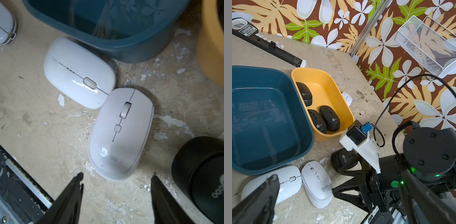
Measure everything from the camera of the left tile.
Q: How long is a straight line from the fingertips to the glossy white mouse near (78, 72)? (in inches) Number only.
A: 4.4
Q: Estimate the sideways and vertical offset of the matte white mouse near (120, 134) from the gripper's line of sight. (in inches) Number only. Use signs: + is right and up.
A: (0.2, 0.5)
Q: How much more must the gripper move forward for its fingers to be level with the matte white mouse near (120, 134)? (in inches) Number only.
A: 1.6
